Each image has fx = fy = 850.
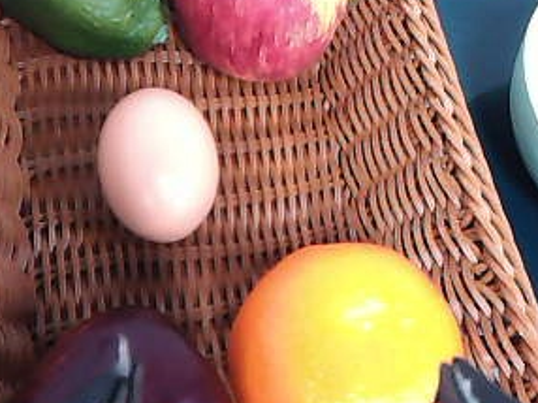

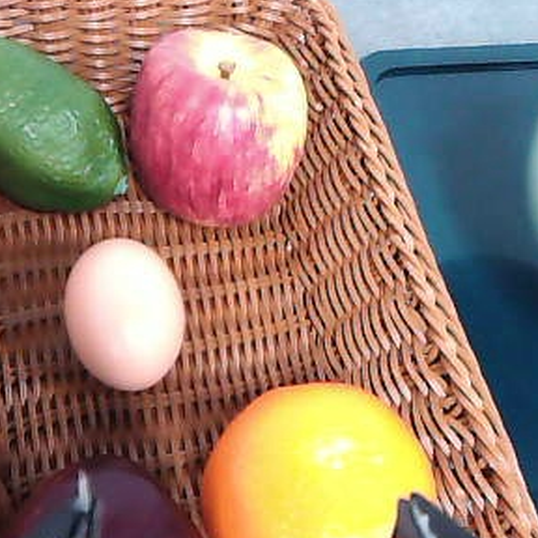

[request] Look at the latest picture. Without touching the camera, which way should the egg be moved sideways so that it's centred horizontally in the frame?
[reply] Right
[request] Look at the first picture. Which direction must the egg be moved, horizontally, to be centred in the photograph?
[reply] Right
